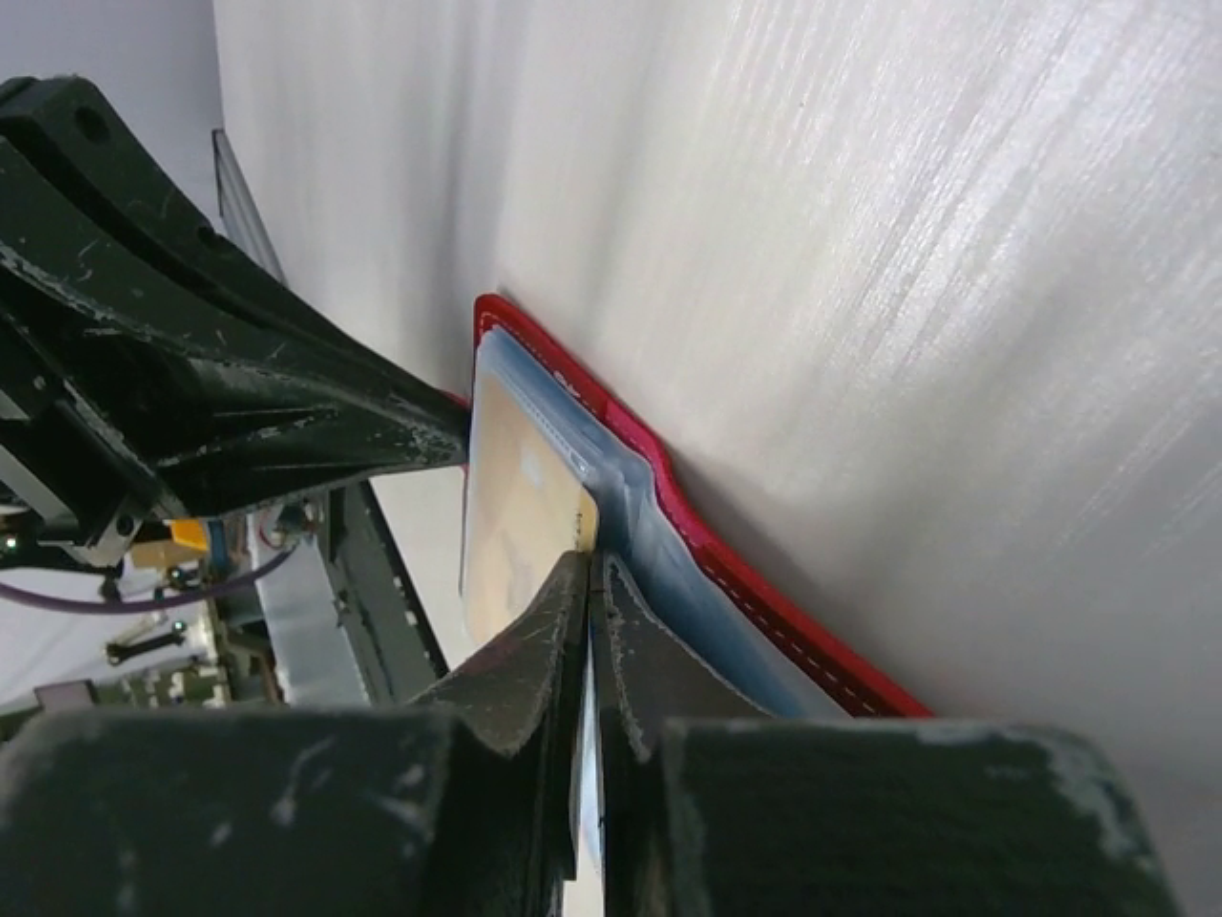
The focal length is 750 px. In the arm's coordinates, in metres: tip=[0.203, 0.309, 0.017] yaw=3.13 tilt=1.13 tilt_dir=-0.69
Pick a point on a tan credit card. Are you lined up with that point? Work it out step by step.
Tan credit card: pixel (531, 514)
Going straight down, the gripper lands at: (627, 558)
Error right in the image ≈ -0.021 m
Error up in the image ≈ 0.005 m
Image right, in the arm's axes = (cos(yaw), sin(yaw)) = (cos(3.13), sin(3.13)) = (-1.000, 0.012)
Image up, in the arm's axes = (-sin(yaw), cos(yaw)) = (-0.012, -1.000)
Move = error right × image right + error up × image up = -0.021 × (-1.000, 0.012) + 0.005 × (-0.012, -1.000) = (0.021, -0.005) m
New position = tip + move = (0.203, 0.309) + (0.021, -0.005) = (0.224, 0.304) m
Distance to move = √(0.021² + (-0.005)²) = 0.022 m
Lined up (within 0.02 m)? 0.022 ≥ 0.02, so no
